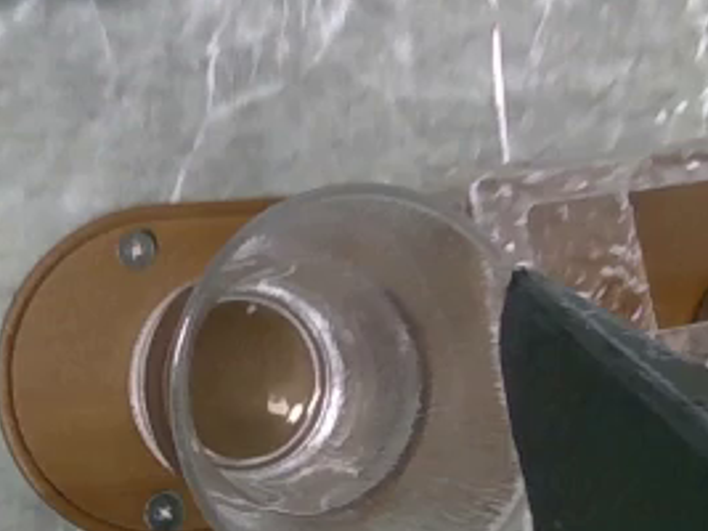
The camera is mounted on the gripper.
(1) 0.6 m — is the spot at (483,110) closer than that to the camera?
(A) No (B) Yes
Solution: (B)
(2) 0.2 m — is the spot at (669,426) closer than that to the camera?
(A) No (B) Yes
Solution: (B)
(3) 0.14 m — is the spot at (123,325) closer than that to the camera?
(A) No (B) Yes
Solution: (A)
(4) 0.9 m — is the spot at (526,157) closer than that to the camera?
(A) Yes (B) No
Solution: (A)
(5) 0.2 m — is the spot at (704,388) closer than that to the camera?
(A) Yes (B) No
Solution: (A)
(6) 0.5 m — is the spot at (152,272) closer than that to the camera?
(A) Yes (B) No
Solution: (A)
